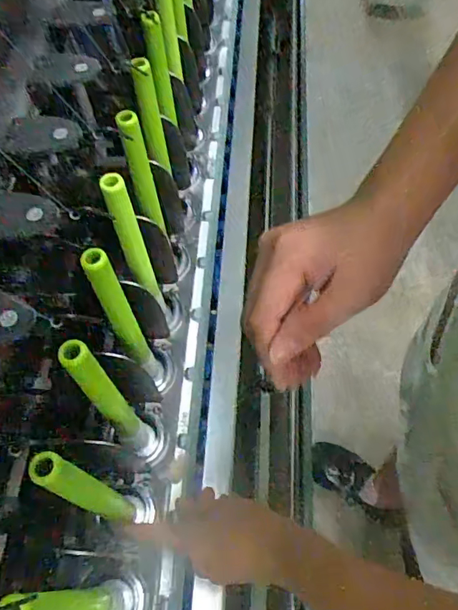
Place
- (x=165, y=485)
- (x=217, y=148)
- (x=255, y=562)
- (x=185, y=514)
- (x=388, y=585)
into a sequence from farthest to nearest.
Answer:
(x=217, y=148) > (x=165, y=485) > (x=185, y=514) > (x=255, y=562) > (x=388, y=585)

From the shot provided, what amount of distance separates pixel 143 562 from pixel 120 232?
0.292m

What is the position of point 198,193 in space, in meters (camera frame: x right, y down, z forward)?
(-0.040, -0.145, 0.647)

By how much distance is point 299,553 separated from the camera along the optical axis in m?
0.361

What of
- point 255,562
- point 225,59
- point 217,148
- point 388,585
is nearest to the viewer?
point 388,585

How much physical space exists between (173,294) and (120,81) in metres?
0.227

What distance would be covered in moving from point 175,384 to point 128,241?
0.514ft

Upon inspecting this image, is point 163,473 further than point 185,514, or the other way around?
point 163,473

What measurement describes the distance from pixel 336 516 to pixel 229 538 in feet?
0.288

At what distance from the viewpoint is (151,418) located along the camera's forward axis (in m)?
0.496

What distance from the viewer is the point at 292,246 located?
24.9cm

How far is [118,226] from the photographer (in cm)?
42.6

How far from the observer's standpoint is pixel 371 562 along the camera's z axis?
13.10 inches

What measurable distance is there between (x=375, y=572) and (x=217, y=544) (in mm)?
124

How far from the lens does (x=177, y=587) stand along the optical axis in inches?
16.64

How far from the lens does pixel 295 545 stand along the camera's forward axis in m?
0.366

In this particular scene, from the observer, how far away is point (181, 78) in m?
0.603

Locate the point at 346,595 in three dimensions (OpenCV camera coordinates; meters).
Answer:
(0.080, 0.198, 0.330)

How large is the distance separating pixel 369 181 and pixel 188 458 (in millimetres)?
308

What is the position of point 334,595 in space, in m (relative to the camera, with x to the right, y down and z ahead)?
(0.073, 0.201, 0.335)

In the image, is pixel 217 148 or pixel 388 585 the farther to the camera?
pixel 217 148

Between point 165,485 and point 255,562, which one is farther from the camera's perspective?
point 165,485

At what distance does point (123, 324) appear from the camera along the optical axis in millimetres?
414
